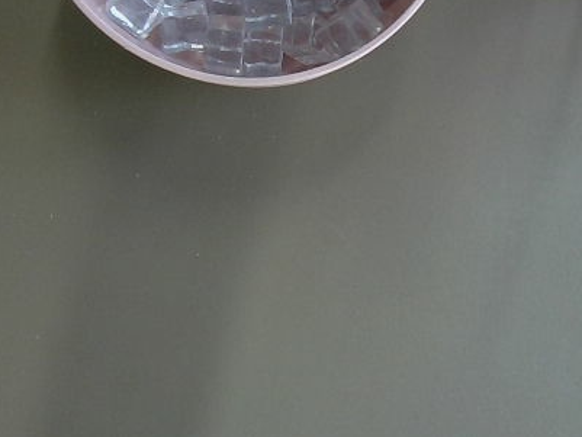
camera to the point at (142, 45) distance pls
I'd estimate 31.4 centimetres.

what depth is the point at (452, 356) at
Around 38.7 centimetres.

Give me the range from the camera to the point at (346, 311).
That's 38.9 centimetres.

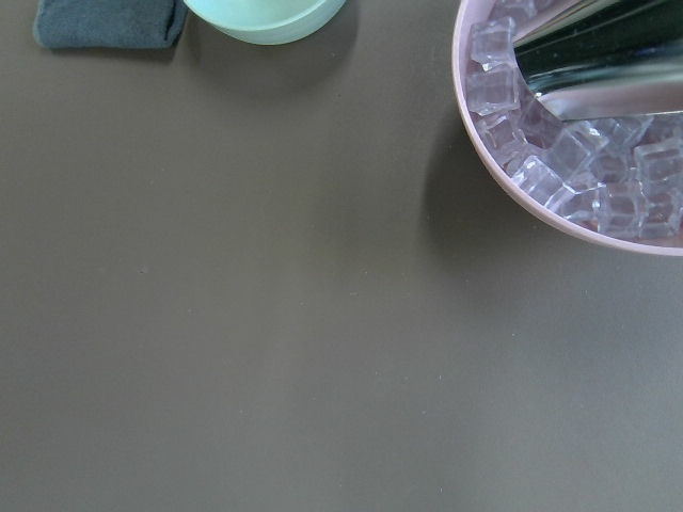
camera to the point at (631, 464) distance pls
I'd estimate 29.3 centimetres.

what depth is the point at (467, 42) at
Around 26.7 centimetres.

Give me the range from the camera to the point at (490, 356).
That's 31.5 centimetres.

